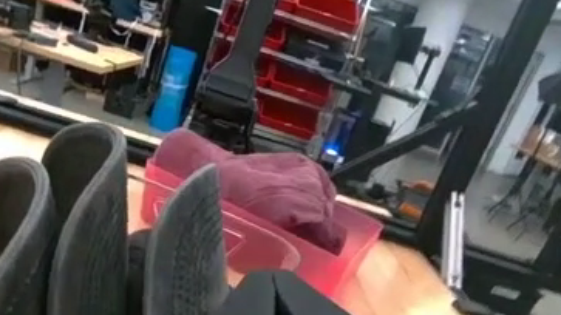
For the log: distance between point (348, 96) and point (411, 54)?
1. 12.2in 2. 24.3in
2. 24.3in
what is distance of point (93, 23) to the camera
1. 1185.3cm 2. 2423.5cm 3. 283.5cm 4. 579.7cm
3. 283.5cm
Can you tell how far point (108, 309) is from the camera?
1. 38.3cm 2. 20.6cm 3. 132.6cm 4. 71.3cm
2. 20.6cm
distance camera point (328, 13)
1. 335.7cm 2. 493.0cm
2. 493.0cm
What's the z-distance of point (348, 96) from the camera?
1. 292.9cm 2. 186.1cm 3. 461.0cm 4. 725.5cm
3. 461.0cm
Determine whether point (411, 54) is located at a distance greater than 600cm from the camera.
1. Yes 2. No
2. No
